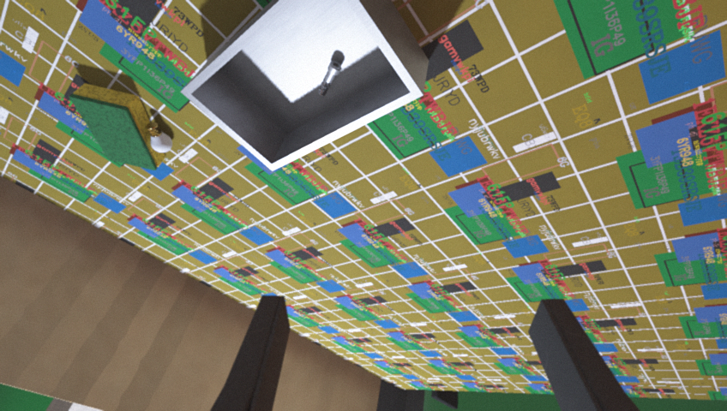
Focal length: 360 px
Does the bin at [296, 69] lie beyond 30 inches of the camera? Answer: No.
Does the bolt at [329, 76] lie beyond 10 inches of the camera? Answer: Yes.
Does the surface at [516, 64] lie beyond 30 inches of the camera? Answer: No.
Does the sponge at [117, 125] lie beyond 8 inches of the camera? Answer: Yes.
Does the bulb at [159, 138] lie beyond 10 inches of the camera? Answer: Yes.
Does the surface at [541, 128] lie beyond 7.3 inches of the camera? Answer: Yes.
